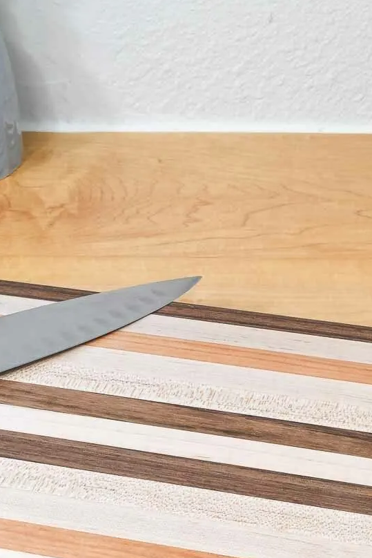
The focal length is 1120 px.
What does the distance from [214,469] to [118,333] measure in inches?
6.0

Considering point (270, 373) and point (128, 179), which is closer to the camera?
point (270, 373)

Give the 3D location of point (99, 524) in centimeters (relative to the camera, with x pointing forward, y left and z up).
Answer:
(55, 4, -12)

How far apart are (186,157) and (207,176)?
0.04m

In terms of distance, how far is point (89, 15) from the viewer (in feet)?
3.39

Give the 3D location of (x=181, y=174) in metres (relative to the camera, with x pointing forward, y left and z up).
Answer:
(1.01, 0.00, 0.09)

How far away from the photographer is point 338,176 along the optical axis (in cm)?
101

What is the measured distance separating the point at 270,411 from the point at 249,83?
50 cm

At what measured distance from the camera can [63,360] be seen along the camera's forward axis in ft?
2.24

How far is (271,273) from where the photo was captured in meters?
0.86

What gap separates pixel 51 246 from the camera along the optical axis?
891 millimetres

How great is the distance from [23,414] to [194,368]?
0.36ft

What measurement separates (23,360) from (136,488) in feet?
0.44

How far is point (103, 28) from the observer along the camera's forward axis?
104 centimetres

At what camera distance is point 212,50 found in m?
1.05

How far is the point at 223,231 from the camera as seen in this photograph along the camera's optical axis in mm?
915

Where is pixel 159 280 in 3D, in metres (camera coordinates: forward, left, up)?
(0.83, 0.02, 0.00)

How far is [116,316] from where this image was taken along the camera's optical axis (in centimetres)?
72

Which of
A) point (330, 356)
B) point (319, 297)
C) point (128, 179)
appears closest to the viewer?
point (330, 356)

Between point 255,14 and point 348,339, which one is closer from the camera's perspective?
point 348,339

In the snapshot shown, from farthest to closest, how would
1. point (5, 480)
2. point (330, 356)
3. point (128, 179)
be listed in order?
point (128, 179)
point (330, 356)
point (5, 480)

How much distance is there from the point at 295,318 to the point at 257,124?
387mm
